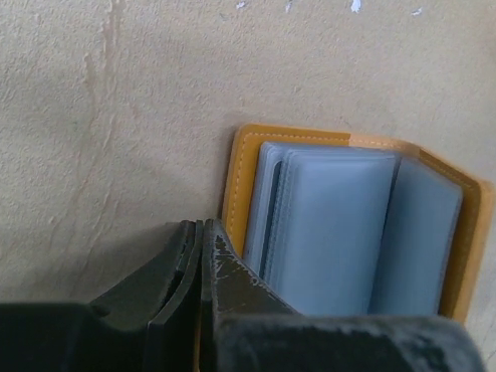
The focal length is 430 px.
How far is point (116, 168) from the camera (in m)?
0.14
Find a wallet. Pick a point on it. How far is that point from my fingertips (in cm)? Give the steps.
Where the fingertips would meet: pixel (202, 230), depth ≈ 14.8 cm
Wallet: pixel (439, 200), depth ≈ 15.5 cm
Ahead = object depth - fingertip depth = 15.5 - 14.8 = 0.7 cm
Right of the fingertips ≈ 8.5 cm
Down from the fingertips ≈ -0.9 cm
Distance = sqrt(ahead^2 + right^2 + down^2) = sqrt(0.7^2 + 8.5^2 + (-0.9)^2) = 8.6 cm
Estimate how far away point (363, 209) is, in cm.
17.3
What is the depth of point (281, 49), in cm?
15.7
